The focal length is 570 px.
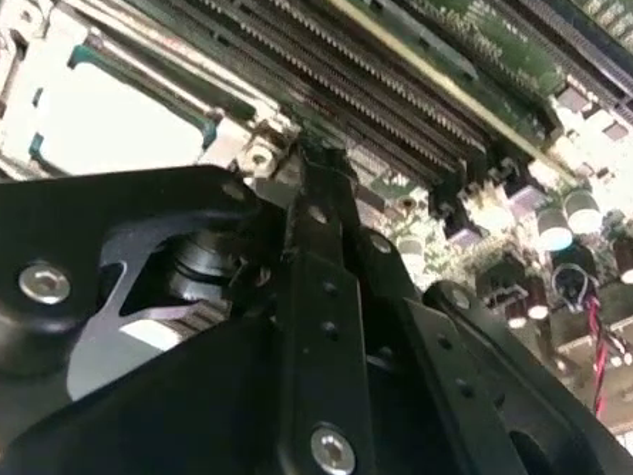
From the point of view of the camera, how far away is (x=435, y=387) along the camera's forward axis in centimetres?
8.3

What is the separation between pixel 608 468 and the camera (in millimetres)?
88

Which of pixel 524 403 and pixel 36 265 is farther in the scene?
pixel 524 403

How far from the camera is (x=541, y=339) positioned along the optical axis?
0.19 meters

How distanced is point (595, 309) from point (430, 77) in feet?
0.26

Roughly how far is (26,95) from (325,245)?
9.7 centimetres

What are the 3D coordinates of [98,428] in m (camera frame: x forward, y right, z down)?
(0.060, -0.023, 0.020)

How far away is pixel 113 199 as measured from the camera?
0.09 meters

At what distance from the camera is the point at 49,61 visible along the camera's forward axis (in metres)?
0.14

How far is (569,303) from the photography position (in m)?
0.16

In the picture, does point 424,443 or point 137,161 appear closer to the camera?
point 424,443

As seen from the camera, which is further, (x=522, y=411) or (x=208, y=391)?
(x=522, y=411)

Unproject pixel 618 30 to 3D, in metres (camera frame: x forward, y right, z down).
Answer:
(0.122, 0.064, -0.044)

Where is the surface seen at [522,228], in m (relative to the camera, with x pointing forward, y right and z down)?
(0.169, 0.060, -0.003)

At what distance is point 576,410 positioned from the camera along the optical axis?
99 millimetres

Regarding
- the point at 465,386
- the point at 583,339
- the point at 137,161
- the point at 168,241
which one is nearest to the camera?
the point at 465,386

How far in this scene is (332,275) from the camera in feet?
0.32

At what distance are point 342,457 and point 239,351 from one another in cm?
2.2

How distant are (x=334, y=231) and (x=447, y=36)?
0.05m

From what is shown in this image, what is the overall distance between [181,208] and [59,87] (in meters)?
0.07

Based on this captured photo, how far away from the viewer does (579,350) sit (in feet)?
0.60

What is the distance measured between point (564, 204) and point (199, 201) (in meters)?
0.10

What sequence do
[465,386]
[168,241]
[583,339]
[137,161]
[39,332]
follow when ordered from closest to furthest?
[39,332]
[465,386]
[168,241]
[137,161]
[583,339]
